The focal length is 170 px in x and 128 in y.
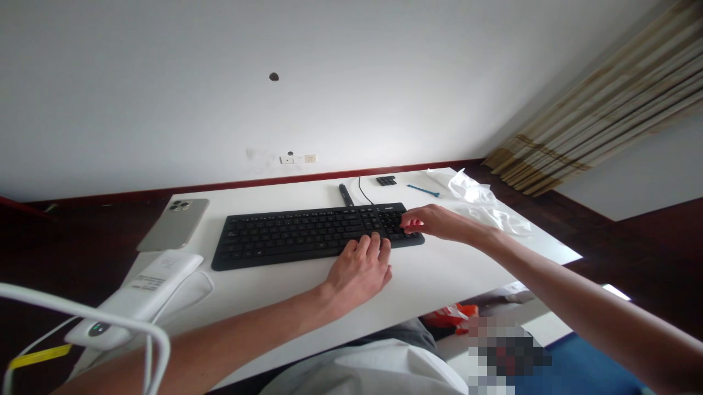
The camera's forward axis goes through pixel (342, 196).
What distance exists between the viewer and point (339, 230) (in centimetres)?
37.2

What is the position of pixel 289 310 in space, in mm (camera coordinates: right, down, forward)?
(-70, 198, 223)

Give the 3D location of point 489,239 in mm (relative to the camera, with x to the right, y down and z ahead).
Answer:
(228, 87, 264)

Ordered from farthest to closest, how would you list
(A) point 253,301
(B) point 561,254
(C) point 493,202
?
1. (C) point 493,202
2. (B) point 561,254
3. (A) point 253,301

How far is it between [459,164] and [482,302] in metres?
1.899

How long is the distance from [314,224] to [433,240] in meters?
0.274

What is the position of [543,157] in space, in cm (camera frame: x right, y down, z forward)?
(179.2, -45.5, 150.8)

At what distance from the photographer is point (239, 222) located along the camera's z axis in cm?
36.7

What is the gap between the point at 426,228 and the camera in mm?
322

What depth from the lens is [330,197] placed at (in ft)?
1.573

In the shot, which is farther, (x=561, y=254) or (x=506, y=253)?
(x=561, y=254)

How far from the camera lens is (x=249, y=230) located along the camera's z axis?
35.5cm

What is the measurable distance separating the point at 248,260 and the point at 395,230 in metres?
0.311

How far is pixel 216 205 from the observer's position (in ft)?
1.378

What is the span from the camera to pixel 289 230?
0.364m

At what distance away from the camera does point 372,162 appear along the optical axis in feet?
4.987

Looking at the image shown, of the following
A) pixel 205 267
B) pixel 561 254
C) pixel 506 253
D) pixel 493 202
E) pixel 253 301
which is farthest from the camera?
pixel 493 202

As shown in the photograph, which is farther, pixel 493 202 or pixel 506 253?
pixel 493 202

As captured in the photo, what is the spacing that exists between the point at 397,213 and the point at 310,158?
107.8cm

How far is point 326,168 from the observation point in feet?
4.737

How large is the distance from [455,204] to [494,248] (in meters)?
0.260

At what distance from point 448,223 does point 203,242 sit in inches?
18.72
